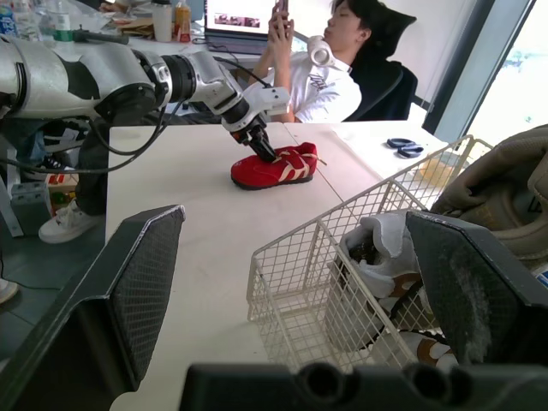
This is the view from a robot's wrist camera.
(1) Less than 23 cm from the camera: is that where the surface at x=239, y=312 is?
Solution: no
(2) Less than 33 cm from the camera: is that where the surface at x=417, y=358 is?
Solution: yes
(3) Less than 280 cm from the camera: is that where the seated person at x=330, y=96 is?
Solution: yes
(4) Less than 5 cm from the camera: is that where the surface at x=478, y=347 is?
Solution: no
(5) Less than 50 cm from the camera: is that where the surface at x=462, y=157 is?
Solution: yes
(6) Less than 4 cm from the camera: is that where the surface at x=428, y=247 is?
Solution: no
